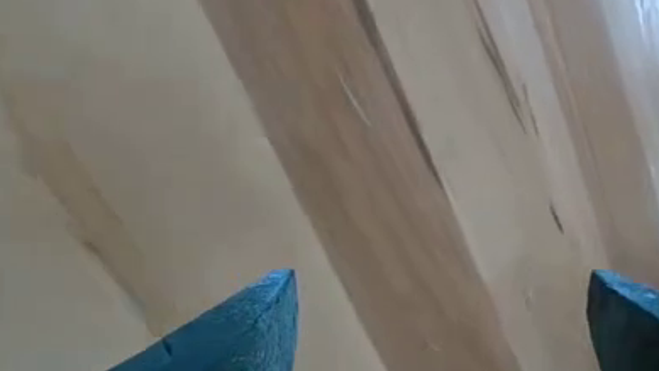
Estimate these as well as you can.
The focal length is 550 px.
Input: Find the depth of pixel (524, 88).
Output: Approximately 7.4 in.
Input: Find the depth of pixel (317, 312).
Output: Approximately 6.7 in.
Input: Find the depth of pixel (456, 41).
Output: Approximately 7.0 in.
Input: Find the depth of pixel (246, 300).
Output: Approximately 3.7 in.
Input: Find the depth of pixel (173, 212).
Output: Approximately 6.0 in.
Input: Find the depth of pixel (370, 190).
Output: Approximately 6.8 in.
